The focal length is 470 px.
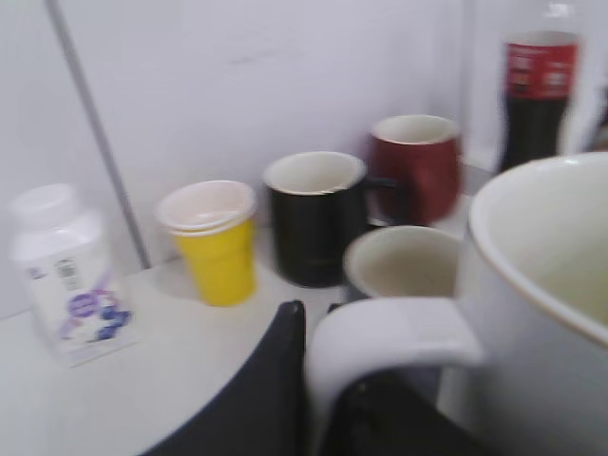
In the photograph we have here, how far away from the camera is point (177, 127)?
0.404m

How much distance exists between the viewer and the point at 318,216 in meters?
0.354

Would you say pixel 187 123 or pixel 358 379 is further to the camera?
pixel 187 123

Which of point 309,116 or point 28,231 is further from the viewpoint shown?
point 309,116

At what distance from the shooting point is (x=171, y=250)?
1.457ft

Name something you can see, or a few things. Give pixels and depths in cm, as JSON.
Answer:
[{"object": "red mug", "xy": [418, 161], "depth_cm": 41.3}, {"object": "cola bottle", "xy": [537, 95], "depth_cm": 40.1}]

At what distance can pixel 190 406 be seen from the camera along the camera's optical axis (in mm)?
297

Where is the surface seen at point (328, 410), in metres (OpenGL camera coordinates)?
(0.004, -0.036, -0.085)

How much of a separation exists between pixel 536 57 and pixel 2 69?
40.3cm

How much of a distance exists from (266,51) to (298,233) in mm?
169

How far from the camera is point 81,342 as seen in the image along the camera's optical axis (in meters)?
0.332

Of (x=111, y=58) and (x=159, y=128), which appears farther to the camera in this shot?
(x=159, y=128)

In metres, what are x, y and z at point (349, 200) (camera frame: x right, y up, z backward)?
(0.035, 0.009, -0.358)

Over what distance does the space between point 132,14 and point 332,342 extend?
0.342 m

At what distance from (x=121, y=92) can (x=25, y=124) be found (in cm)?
7.2

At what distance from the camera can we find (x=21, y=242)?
0.302m

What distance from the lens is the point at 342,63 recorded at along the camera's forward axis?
0.459m

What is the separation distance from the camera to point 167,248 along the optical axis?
442 mm
